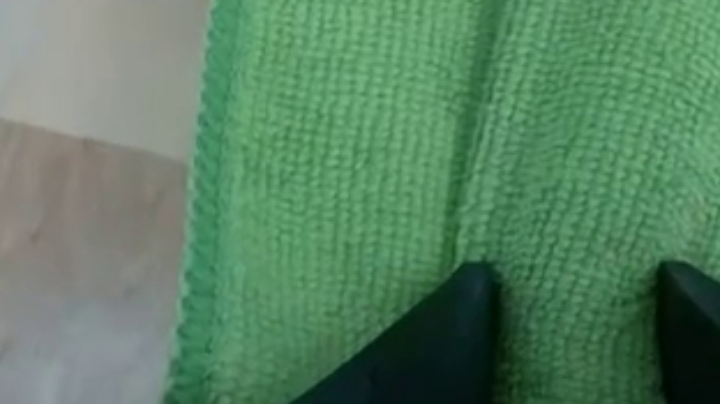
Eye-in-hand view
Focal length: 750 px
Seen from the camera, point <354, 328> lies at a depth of 10.4 cm.
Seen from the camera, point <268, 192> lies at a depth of 10.9 cm.
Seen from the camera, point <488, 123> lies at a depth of 10.6 cm.
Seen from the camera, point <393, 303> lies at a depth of 10.4 cm.
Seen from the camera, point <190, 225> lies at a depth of 10.8 cm.
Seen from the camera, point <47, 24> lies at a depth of 11.7 cm.
